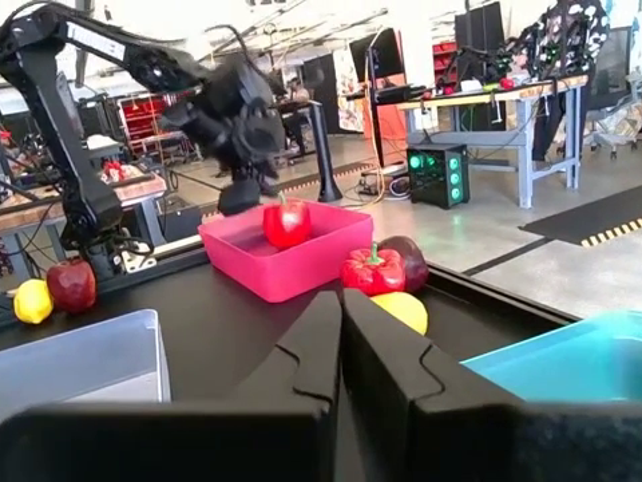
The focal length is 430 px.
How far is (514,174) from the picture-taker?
163.85 inches

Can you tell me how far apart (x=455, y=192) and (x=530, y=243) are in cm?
100.4

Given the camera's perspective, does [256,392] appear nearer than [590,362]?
Yes

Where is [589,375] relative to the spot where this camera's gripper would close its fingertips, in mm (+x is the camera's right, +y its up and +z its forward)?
(179, -73, 198)

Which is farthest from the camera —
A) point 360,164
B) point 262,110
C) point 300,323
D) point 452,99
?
point 360,164

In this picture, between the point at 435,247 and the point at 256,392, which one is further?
the point at 435,247

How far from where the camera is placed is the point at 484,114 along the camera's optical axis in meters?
3.79

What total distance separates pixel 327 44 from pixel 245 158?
4.91 m

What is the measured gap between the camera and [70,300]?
24.01 inches

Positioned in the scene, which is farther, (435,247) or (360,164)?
(360,164)

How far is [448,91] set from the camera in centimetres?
366.8

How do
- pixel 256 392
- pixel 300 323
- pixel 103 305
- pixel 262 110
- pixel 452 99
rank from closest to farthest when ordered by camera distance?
pixel 256 392
pixel 300 323
pixel 262 110
pixel 103 305
pixel 452 99

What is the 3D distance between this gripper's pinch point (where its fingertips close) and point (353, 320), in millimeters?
21

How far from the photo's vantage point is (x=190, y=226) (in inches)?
97.80

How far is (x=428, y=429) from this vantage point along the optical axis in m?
0.06

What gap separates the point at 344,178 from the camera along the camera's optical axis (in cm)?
481.5

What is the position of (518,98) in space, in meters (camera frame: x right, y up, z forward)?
(1.321, 0.959, 3.013)

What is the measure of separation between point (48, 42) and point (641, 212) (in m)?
3.33

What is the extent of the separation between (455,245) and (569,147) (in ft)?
4.87

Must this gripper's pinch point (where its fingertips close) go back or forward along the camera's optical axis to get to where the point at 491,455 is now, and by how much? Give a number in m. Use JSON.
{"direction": "back", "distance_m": 0.068}

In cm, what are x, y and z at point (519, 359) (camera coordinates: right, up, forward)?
(12.8, -7.7, 29.1)

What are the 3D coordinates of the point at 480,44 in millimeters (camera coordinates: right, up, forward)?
(1313, 1619, 3676)

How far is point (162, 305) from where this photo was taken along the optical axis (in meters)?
0.60

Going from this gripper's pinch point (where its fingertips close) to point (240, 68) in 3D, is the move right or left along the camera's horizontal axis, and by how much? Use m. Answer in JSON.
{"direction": "left", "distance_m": 0.103}

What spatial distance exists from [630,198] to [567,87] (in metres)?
0.88

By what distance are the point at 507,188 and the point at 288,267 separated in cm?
373.1

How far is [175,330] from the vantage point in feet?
1.73
